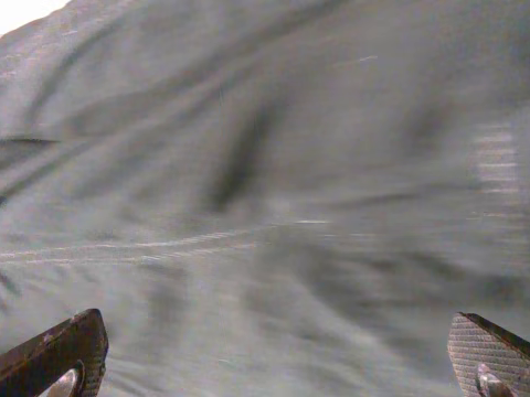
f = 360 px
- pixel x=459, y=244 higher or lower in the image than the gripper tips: higher
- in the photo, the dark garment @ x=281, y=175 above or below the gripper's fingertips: above
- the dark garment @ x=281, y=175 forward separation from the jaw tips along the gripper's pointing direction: 2 in
